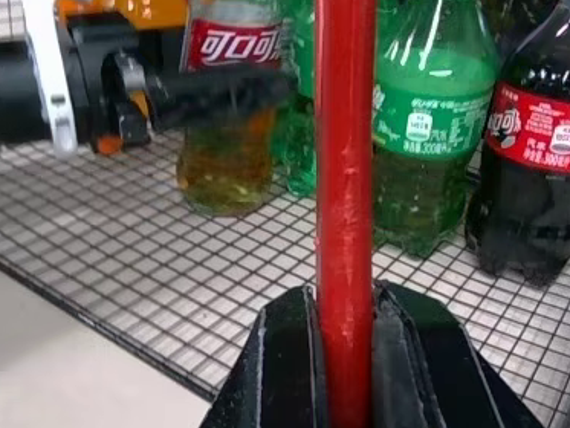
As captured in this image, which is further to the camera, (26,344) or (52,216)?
(52,216)

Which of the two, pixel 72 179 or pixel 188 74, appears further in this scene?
pixel 72 179

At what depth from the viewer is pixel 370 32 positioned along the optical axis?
0.262ft

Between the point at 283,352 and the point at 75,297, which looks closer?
the point at 283,352

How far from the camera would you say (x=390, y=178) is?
30.9cm

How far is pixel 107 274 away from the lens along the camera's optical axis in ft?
0.95

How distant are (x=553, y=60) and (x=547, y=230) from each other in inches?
3.17

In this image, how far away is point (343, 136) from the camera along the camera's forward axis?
0.08 m

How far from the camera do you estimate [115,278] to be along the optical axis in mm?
288

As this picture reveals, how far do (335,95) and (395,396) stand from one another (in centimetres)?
3.9

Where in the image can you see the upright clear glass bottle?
(229, 66)

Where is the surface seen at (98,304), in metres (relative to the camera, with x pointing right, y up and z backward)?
(-0.084, -0.041, -0.270)

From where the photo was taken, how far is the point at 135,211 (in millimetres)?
342

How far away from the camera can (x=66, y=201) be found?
1.123ft

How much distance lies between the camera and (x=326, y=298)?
0.269 ft

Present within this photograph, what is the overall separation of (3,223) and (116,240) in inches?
2.41

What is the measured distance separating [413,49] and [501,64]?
1.77 inches

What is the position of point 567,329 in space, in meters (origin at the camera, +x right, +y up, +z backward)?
(0.138, -0.056, -0.291)
